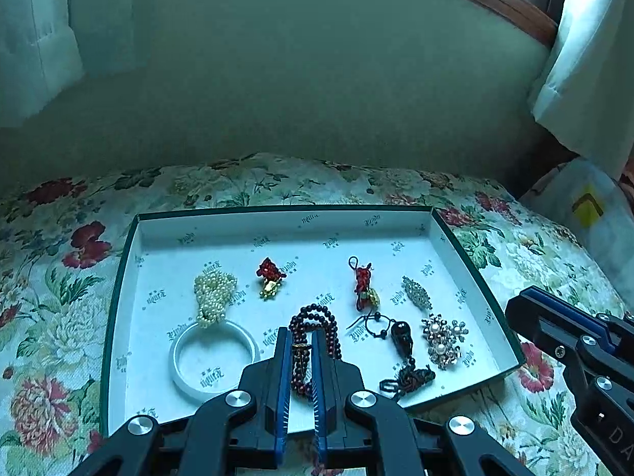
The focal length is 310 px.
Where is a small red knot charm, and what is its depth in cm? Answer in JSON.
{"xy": [272, 275], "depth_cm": 28.1}
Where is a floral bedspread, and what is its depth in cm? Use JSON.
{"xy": [51, 280], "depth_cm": 25.0}
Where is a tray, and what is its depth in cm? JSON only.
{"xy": [311, 243], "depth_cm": 33.0}
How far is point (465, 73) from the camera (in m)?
0.465
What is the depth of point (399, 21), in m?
0.385
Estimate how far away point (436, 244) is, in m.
0.346
